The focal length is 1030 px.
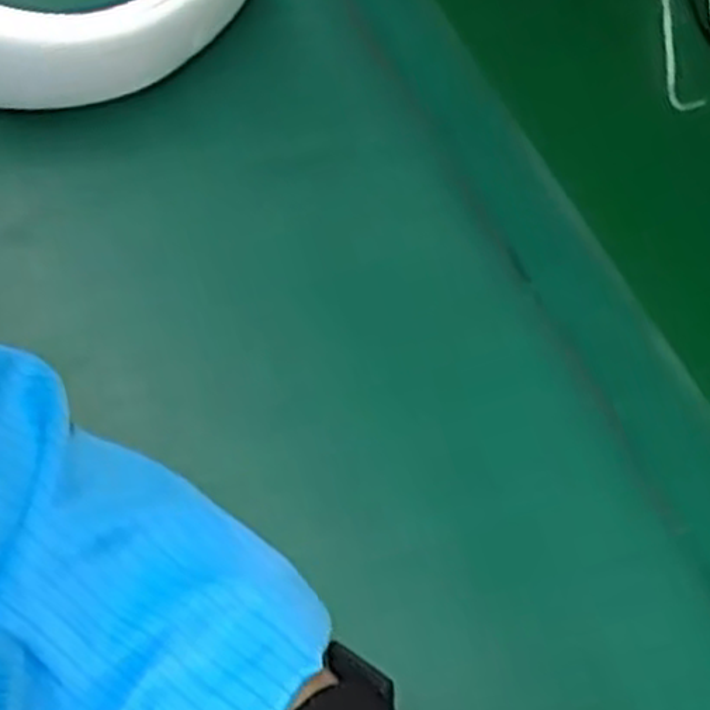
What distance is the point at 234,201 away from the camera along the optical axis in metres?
0.441

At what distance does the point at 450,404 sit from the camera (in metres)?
0.415

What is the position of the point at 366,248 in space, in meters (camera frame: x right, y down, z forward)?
(0.004, -0.045, 0.436)

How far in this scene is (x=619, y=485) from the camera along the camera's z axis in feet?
1.322

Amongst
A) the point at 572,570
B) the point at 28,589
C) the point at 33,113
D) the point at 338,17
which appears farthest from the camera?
the point at 338,17

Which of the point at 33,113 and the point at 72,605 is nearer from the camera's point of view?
the point at 72,605

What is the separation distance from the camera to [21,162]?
0.442m

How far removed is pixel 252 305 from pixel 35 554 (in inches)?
7.38

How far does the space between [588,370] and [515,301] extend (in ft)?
0.133

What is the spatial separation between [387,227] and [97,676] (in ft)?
0.828

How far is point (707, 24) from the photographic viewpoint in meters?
0.533

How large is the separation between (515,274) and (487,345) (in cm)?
3.4

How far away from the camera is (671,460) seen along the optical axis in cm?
40.5

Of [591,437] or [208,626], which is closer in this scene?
[208,626]

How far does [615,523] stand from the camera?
39.6 centimetres

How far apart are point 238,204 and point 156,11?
0.287ft

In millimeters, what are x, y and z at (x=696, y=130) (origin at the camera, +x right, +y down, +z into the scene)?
(291, -193, 921)

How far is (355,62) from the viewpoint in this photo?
19.52 inches

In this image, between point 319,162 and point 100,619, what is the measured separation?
0.264 meters

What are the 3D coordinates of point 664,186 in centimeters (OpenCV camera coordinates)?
(28.5, -15.7, 99.6)

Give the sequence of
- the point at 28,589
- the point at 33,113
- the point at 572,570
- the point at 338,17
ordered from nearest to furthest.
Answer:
the point at 28,589
the point at 572,570
the point at 33,113
the point at 338,17

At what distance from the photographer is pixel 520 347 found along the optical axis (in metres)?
0.428
